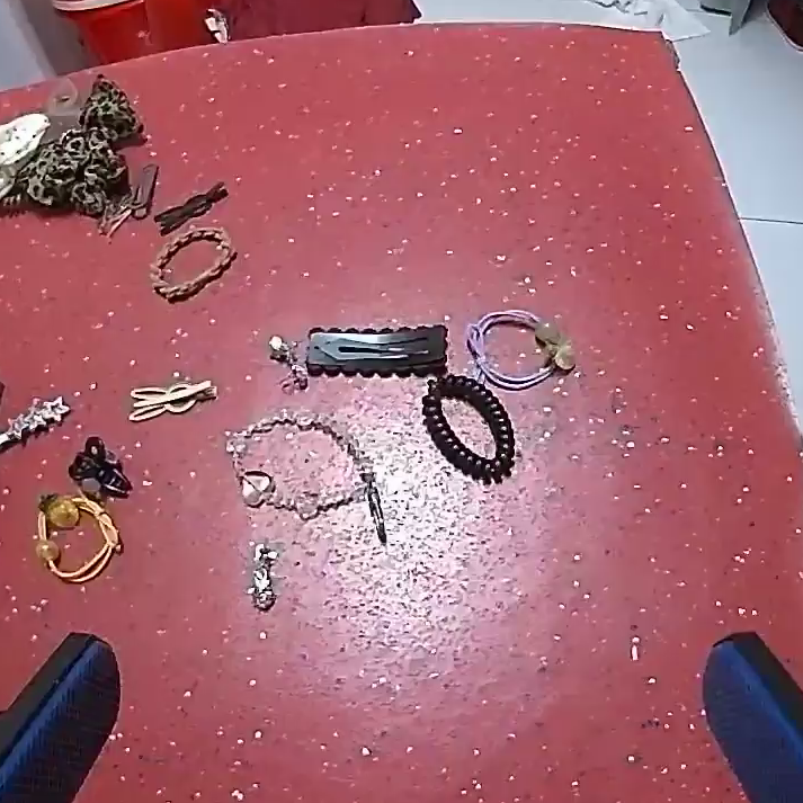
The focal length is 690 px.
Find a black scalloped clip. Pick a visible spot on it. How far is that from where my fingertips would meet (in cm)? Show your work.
Where the fingertips would meet: at (414, 632), depth: about 12.9 cm
Black scalloped clip: at (336, 353), depth: about 39.5 cm
Ahead = object depth - fingertip depth = 39.5 - 12.9 = 26.6 cm
Right of the fingertips: about -4.3 cm
Down from the fingertips: about -8.7 cm
Total distance = sqrt(ahead^2 + right^2 + down^2) = sqrt(26.6^2 + (-4.3)^2 + (-8.7)^2) = 28.3 cm
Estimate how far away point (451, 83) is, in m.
0.49
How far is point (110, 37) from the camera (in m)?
1.12
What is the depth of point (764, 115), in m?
1.26
